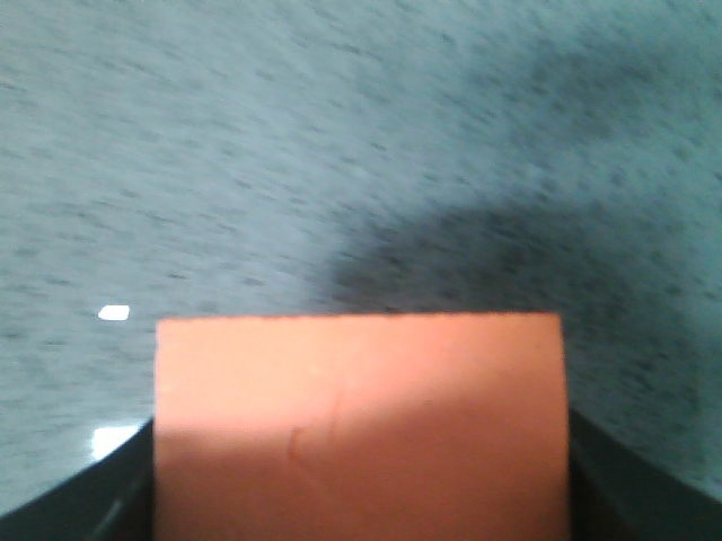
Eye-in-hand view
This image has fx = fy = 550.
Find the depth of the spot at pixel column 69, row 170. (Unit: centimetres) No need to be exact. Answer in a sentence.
The range from the camera to the spot at pixel column 69, row 170 is 19 centimetres.
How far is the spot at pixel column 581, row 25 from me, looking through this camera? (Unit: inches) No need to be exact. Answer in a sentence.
Along the camera's viewing axis, the spot at pixel column 581, row 25 is 7 inches out.
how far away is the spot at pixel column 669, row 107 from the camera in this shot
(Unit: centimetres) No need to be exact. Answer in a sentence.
Relative to the camera, the spot at pixel column 669, row 107 sits at a depth of 17 centimetres.
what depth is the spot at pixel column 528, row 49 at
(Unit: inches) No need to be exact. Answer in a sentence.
Seen from the camera, the spot at pixel column 528, row 49 lies at a depth of 7 inches.
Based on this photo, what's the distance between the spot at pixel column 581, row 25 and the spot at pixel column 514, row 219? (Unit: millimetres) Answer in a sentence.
The distance separating the spot at pixel column 581, row 25 and the spot at pixel column 514, row 219 is roughly 63 millimetres.
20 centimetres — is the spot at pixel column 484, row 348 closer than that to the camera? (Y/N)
Y.
